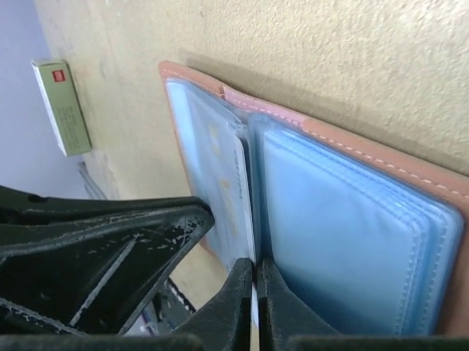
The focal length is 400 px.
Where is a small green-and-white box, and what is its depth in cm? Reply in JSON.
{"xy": [58, 95], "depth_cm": 47.0}
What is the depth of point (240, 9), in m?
0.126
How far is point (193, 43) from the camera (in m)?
0.162
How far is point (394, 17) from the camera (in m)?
0.080
